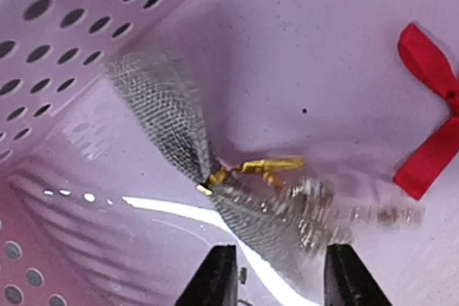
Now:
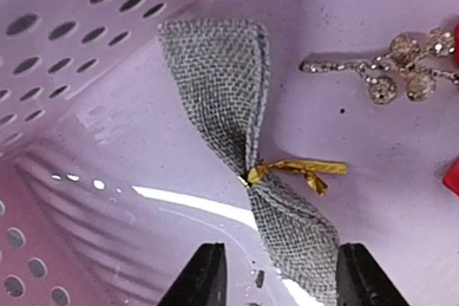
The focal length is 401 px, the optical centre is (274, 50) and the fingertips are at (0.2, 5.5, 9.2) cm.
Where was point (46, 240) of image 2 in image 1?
[42, 251]
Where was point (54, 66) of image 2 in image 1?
[36, 87]
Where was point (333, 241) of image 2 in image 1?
[300, 235]
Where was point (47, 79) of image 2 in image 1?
[31, 99]
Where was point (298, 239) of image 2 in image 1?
[266, 235]
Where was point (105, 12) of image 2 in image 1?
[76, 34]
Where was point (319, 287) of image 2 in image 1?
[294, 280]
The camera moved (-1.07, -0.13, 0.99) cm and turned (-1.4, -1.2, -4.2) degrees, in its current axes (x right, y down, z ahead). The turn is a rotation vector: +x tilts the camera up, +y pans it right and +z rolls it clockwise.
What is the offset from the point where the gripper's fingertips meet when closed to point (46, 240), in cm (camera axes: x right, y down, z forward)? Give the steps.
Match in image 1: (42, 251)
Lens distortion: too large to triangulate
Depth ≈ 13.6 cm
Right of the camera ≈ -9.6 cm
Down from the camera ≈ 7.9 cm
From the fingertips = (right, down, depth) - fingertips = (-9.6, 7.9, 13.6) - (0.2, 5.5, 9.2) = (-9.8, 2.4, 4.4) cm
Between the fingers? no
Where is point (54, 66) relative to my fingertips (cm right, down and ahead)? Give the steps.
Match in image 1: (36, 87)
Lens distortion: too large to triangulate
Depth ≈ 10.3 cm
Right of the camera ≈ -6.3 cm
Down from the camera ≈ 0.5 cm
From the fingertips = (right, down, depth) - fingertips = (-6.3, 0.5, 10.3) - (0.2, 5.5, 9.2) = (-6.5, -5.0, 1.1) cm
Between the fingers? no
